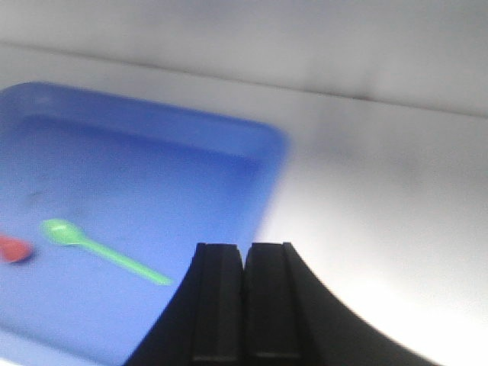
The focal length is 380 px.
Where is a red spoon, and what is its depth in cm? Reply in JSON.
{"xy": [14, 249], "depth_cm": 28.7}
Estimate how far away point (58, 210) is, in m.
0.323
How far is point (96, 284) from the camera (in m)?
0.270
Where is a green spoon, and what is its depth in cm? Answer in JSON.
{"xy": [62, 232], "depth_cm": 29.7}
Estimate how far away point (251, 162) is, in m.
0.375
